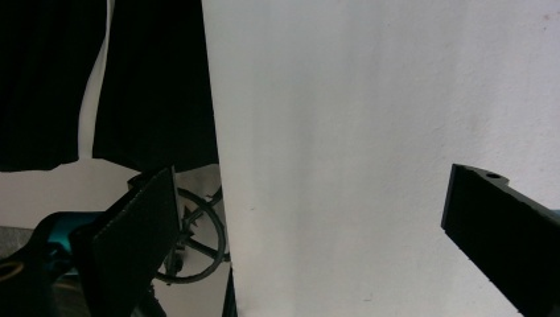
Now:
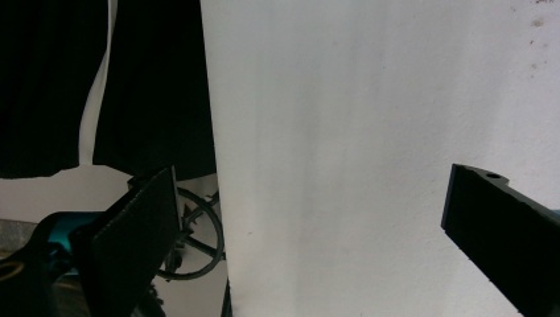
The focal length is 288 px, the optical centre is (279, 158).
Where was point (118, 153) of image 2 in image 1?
[118, 144]
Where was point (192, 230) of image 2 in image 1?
[192, 232]
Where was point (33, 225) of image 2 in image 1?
[31, 230]
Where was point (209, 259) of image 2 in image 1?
[210, 261]
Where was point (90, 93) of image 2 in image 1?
[89, 81]
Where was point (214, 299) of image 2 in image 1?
[216, 302]
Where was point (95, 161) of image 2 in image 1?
[95, 154]
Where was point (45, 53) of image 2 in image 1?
[43, 39]
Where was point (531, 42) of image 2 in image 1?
out of view
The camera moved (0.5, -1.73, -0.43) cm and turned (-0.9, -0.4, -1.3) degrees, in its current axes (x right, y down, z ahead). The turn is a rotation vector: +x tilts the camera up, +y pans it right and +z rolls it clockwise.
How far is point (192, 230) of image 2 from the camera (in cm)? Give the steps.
Same point in image 1: (192, 232)
Lens distortion: small
Without the rotation = (192, 232) rotated by (0.9, 0.4, 1.3) degrees = (193, 225)
Shift in y = 225 - 230 = -5 px, too small to triangulate
Depth by eye ≈ 96.1 cm
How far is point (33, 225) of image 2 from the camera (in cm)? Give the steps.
Same point in image 1: (31, 230)
Lens distortion: small
Without the rotation = (31, 230) rotated by (0.9, 0.4, 1.3) degrees = (34, 219)
Shift in y = 219 - 225 = -6 px, too small to triangulate
Depth by eye ≈ 107.0 cm
